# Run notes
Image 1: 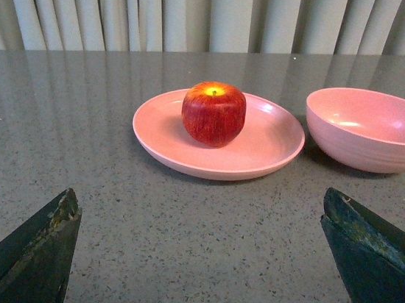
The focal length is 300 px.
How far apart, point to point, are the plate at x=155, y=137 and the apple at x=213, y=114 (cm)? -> roughly 8.2 centimetres
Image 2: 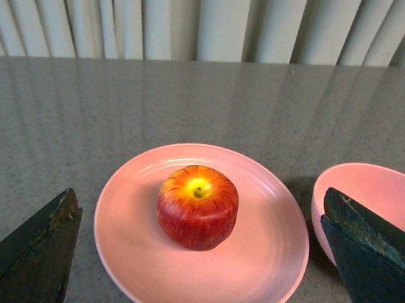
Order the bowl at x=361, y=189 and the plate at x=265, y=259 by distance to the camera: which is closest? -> the plate
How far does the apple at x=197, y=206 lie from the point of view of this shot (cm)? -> roughly 23.1 centimetres
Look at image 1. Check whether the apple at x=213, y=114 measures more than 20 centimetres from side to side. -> no
